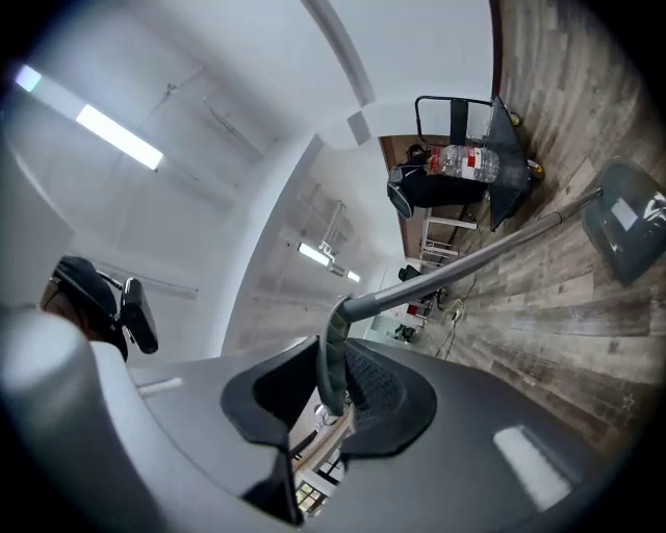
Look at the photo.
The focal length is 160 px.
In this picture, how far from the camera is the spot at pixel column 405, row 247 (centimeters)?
Close to 1912.1 cm.

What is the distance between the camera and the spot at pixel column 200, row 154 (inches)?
The camera is 237.2 in from the spot at pixel column 200, row 154.

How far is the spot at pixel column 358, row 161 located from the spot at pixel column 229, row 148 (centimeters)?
803.4 cm

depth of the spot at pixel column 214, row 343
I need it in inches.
228.5 in or so.

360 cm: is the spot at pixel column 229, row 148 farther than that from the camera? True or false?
True.

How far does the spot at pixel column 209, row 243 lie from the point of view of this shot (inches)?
Around 312.6 in.

